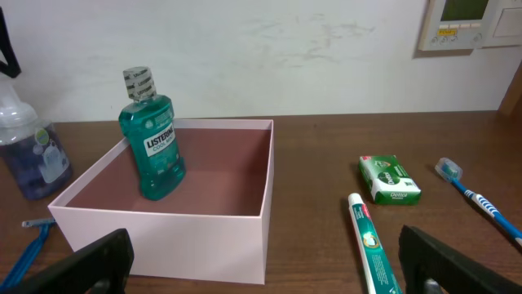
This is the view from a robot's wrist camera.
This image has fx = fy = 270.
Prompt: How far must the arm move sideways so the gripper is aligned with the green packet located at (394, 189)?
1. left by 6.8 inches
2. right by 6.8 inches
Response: 2

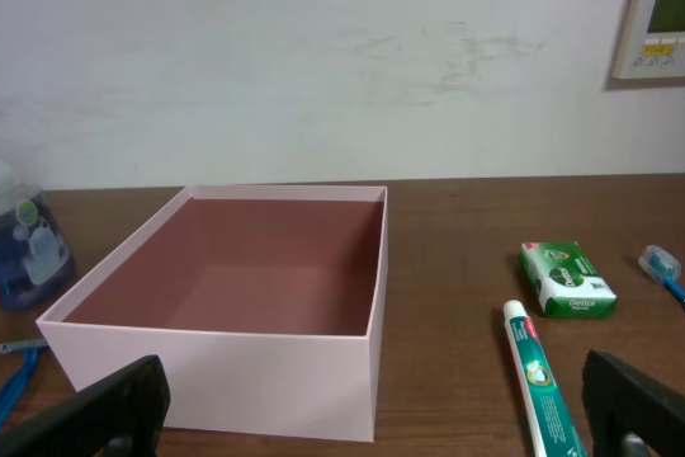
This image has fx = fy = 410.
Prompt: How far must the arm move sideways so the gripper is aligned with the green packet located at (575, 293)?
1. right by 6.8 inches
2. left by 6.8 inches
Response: 1

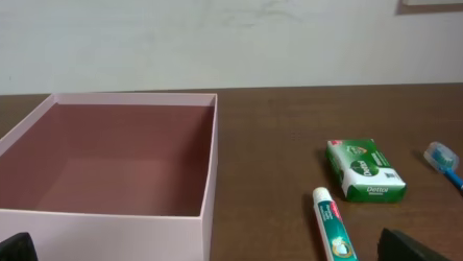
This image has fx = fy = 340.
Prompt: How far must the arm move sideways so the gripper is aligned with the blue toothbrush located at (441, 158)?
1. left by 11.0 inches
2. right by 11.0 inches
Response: 2

